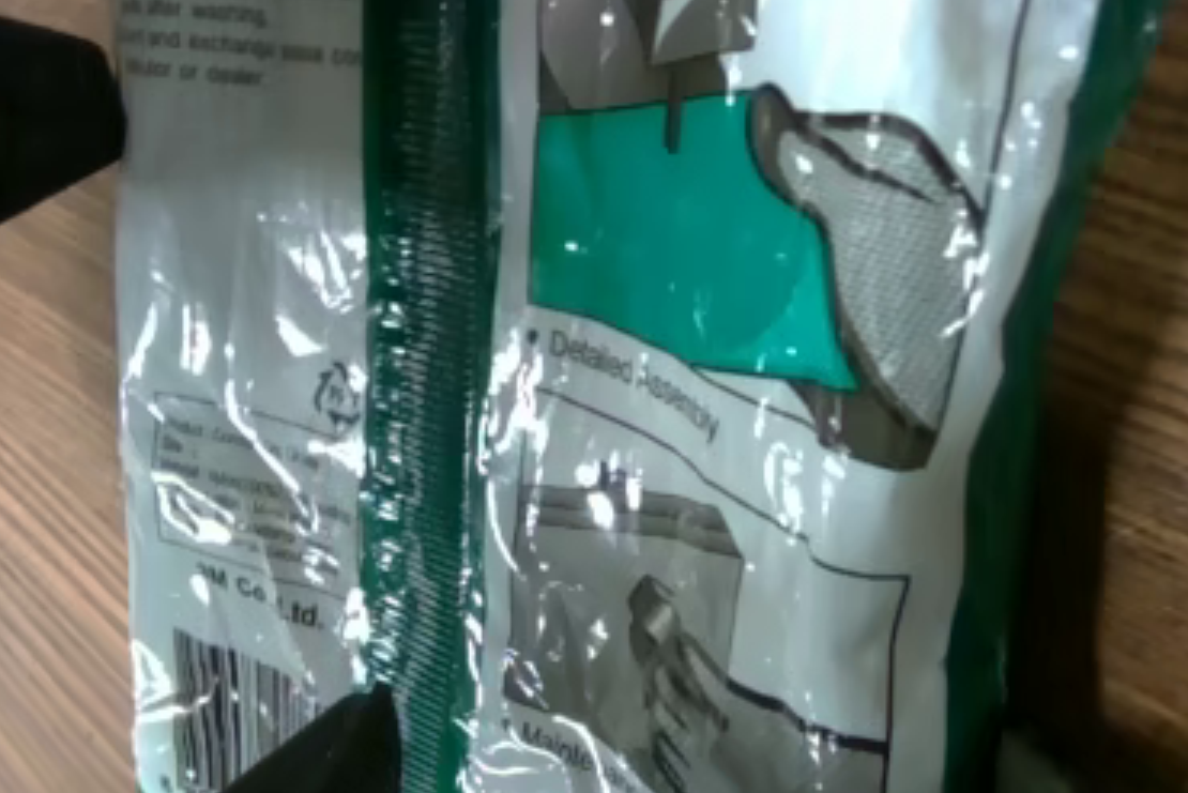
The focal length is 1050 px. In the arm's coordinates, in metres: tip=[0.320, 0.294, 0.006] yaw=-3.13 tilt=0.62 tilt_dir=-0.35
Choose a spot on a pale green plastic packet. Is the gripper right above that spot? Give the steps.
Pale green plastic packet: at (762, 14)
Going straight down, the gripper lands at: (686, 741)
Offset right in the image ~ 0.006 m
Offset up in the image ~ 0.064 m
Image right, in the arm's axes = (cos(yaw), sin(yaw)) = (cos(-3.13), sin(-3.13)) = (-1.000, -0.012)
Image up, in the arm's axes = (-sin(yaw), cos(yaw)) = (0.012, -1.000)
Move = offset right * image right + offset up * image up = 0.006 * (-1.000, -0.012) + 0.064 * (0.012, -1.000) = (-0.005, -0.064) m
New position = tip + move = (0.320, 0.294) + (-0.005, -0.064) = (0.315, 0.230) m
Length of the move = sqrt((-0.005)**2 + (-0.064)**2) = 0.064 m
Lined up (within 0.02 m)? 0.064 >= 0.02, so no
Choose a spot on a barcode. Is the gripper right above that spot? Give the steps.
Barcode: at (248, 701)
Going straight down, the gripper lands at: (686, 741)
Offset right in the image ~ -0.076 m
Offset up in the image ~ -0.023 m (measured in the arm's xy plane; from this camera angle, the point appears above the landing spot)
Image right, in the arm's axes = (cos(yaw), sin(yaw)) = (cos(-3.13), sin(-3.13)) = (-1.000, -0.012)
Image up, in the arm's axes = (-sin(yaw), cos(yaw)) = (0.012, -1.000)
Move = offset right * image right + offset up * image up = -0.076 * (-1.000, -0.012) + (-0.023) * (0.012, -1.000) = (0.076, 0.024) m
New position = tip + move = (0.320, 0.294) + (0.076, 0.024) = (0.396, 0.318) m
Length of the move = sqrt(0.076**2 + 0.024**2) = 0.080 m
Lined up (within 0.02 m)? 0.080 >= 0.02, so no
